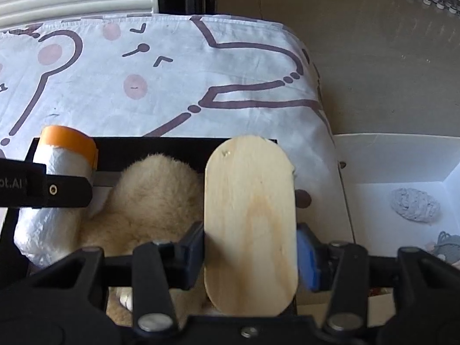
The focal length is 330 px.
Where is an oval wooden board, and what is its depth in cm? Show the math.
Location: (249, 180)
Opposite edges: (204, 226), (295, 225)
Span in pixels = √((295 - 204)² + (226 - 225)²) = 91 px
Actual span ≈ 3.8 cm
Distance from the camera = focal length · actual span / span in pixels = 330 · 3.8 / 91 = 13.8 cm
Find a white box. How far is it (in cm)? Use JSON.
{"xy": [450, 168], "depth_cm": 48.8}
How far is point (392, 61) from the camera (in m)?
0.768
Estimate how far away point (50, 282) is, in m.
0.067
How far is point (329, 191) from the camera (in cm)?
31.1
